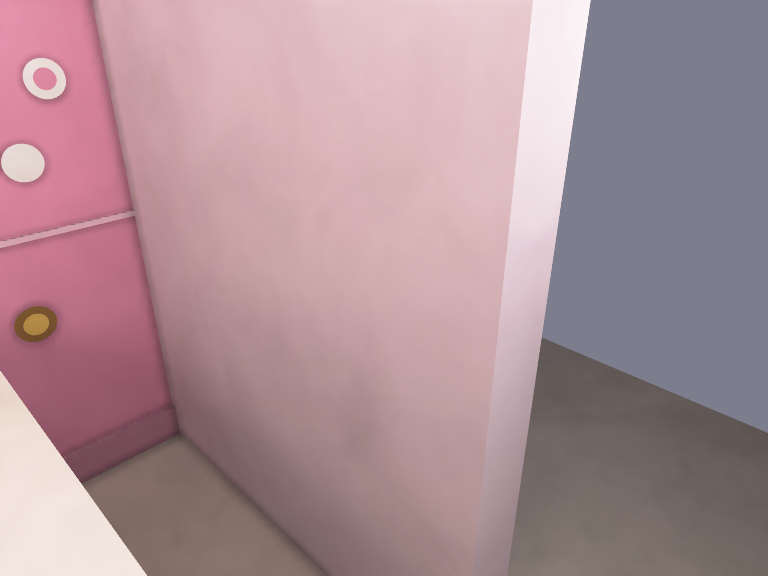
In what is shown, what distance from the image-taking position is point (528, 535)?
5.702 feet

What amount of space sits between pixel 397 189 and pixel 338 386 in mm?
504

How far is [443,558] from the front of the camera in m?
1.178

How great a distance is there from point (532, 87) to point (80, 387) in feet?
5.518

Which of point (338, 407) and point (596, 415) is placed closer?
point (338, 407)

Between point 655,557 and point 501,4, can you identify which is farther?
point 655,557

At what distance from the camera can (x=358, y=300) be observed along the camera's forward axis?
110.5 cm

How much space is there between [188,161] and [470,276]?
85.9cm

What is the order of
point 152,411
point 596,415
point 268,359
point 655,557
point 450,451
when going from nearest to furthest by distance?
point 450,451 < point 268,359 < point 655,557 < point 152,411 < point 596,415

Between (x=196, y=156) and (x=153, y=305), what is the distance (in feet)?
2.363

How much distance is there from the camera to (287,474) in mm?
1585

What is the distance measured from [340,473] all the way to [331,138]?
78.6 cm

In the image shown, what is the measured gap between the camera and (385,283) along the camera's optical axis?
103.2 centimetres

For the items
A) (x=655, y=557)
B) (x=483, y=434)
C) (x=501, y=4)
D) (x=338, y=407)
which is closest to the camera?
(x=501, y=4)

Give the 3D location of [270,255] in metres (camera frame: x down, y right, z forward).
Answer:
(-0.072, -0.251, 1.282)

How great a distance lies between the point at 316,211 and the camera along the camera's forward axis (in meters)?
1.110

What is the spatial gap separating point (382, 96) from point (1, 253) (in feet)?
4.033

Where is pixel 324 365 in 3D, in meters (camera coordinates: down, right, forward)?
(0.169, -0.130, 1.268)

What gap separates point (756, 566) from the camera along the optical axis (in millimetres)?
1645

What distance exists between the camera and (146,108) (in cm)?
148.7

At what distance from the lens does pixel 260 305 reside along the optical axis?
138.9cm

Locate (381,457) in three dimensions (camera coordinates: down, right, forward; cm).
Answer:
(35.7, -0.5, 122.2)

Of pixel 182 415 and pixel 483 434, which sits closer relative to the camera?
pixel 483 434
